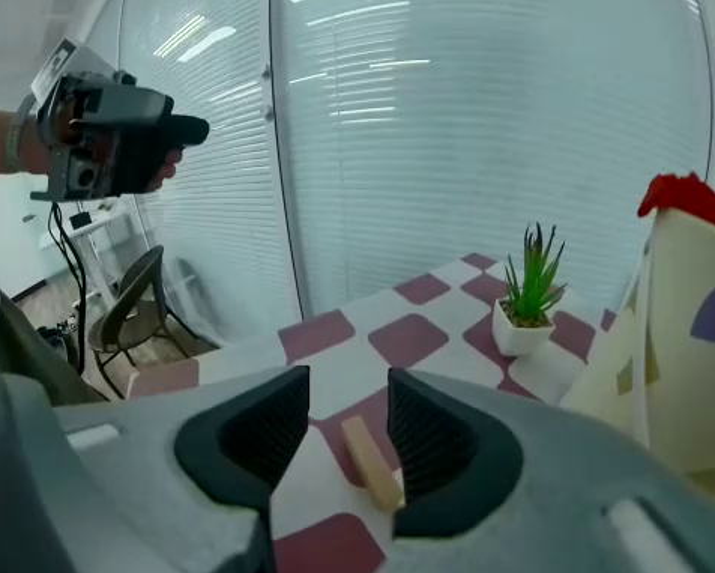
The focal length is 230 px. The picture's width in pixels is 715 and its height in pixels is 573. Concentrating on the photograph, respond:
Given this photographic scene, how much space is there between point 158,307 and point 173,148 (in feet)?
3.10

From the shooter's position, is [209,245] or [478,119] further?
[209,245]

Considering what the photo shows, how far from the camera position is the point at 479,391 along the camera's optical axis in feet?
0.26

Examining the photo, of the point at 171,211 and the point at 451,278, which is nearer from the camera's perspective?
the point at 451,278

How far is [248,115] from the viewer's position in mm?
481

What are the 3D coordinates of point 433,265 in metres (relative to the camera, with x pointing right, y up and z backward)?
(0.185, 0.049, -0.537)

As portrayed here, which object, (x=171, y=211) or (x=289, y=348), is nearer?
(x=289, y=348)

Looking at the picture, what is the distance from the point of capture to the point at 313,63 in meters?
0.37

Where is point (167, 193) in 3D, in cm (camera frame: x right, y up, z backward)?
(-83.8, 38.9, -76.5)

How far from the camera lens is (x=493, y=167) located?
0.38m

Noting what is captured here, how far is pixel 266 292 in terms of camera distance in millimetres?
790

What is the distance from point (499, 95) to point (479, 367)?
47.7 cm

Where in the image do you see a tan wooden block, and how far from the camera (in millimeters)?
(371,463), 124 millimeters

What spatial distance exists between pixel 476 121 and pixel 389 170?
0.687ft

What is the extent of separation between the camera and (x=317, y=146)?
480 mm

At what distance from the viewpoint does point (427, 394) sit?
0.08 metres

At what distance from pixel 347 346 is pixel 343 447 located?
106mm

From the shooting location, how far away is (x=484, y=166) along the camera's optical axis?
1.267 ft
